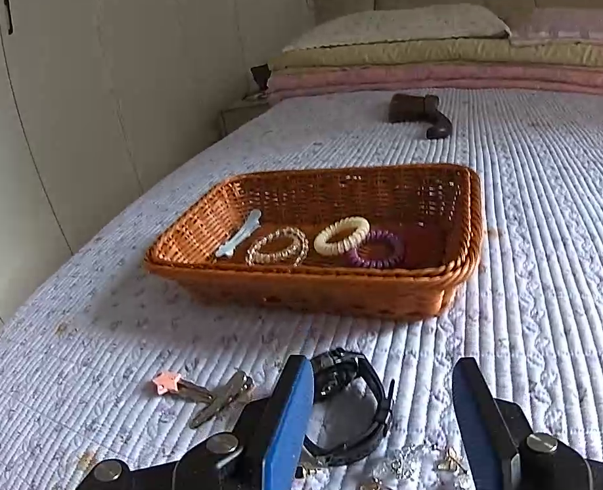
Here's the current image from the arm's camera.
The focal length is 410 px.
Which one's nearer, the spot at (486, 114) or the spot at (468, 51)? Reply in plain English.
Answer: I'd say the spot at (486, 114).
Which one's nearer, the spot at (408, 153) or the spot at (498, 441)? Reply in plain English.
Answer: I'd say the spot at (498, 441).
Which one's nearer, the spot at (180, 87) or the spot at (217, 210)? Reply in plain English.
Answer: I'd say the spot at (217, 210).
